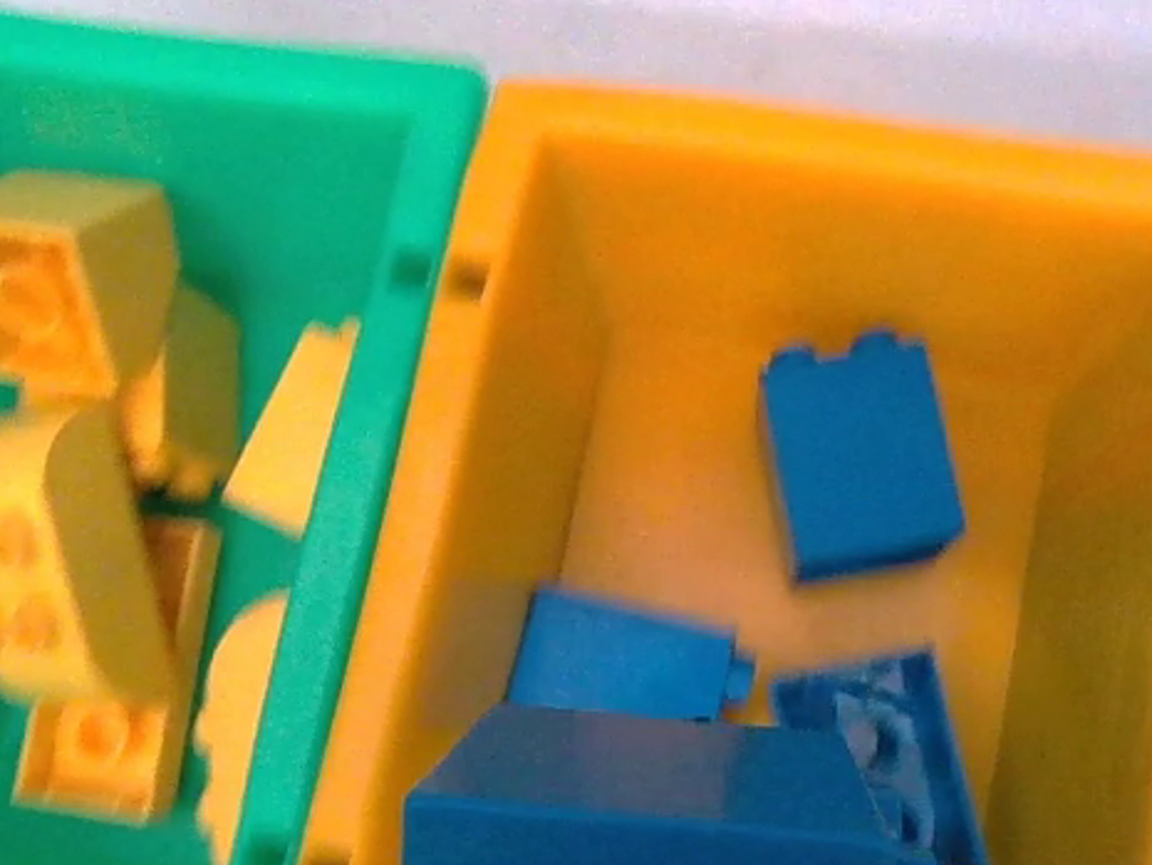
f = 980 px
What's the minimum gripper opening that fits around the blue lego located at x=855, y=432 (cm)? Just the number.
3
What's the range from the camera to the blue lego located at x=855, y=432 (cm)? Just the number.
18
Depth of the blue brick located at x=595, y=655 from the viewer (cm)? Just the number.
18
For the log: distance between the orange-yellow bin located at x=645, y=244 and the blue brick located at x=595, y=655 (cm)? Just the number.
7
